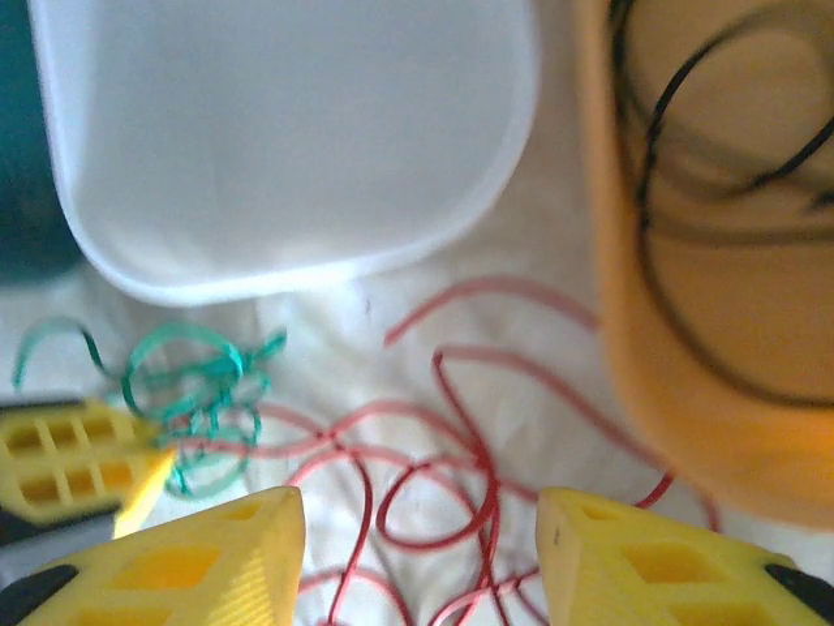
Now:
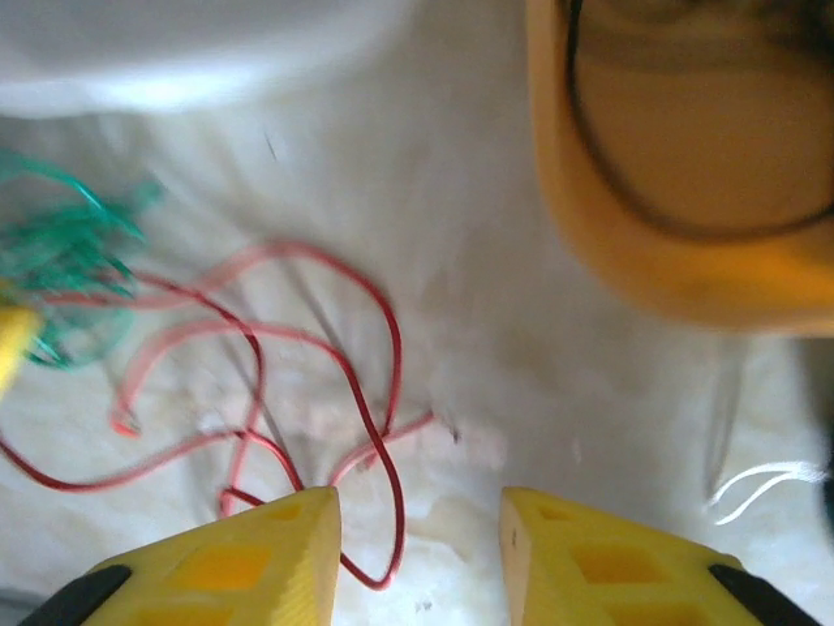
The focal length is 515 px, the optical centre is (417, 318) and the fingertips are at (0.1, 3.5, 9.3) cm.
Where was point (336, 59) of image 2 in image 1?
[430, 244]
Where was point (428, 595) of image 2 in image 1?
out of view
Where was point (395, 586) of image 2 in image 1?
out of view
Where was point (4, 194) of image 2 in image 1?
[163, 354]
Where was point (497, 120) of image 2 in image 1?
[574, 290]
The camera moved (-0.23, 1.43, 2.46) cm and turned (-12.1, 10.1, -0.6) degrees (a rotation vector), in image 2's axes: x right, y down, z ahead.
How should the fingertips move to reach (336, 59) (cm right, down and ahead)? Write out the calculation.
Match in image 1: (430, 244)
Lens distortion: small
With the camera's turn undone = (430, 244) rotated by (12.1, -10.1, 0.6) degrees = (338, 126)
Parallax in y = 126 - 59 = 67 px
Pixels from centre = 126 - 318 = -192 px
Depth = (focal length · move down - pixels from centre · move ahead) / parallax = (515 · 1.43 - (-192) · 2.46) / 67 = (736.45 - (-472.32)) / 67 = 1208.77 / 67 = 18.0 cm
Right of the camera = (x - centre x) · depth / focal length = (336 - 417) · 18.0 / 515 = -2.8 cm
Down from the camera = (y - centre y) · depth / focal length = (59 - 318) · 18.0 / 515 = -9.1 cm
Offset = (right, down, depth) - fingertips = (-2.8, -9.1, 18.0) - (0.1, 3.5, 9.3) = (-2.9, -12.6, 8.7) cm
Is that point where the fingertips would close? no
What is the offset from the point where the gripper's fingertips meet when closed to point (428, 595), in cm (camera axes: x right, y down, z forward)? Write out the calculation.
Match in image 1: out of view, so can't triangulate
Depth by eye ≈ 22.2 cm
Right of the camera ≈ 0.5 cm
Down from the camera ≈ 12.1 cm
Offset = (right, down, depth) - fingertips = (0.5, 12.1, 22.2) - (0.1, 3.5, 9.3) = (0.4, 8.6, 12.9) cm
Is that point where the fingertips would close? no
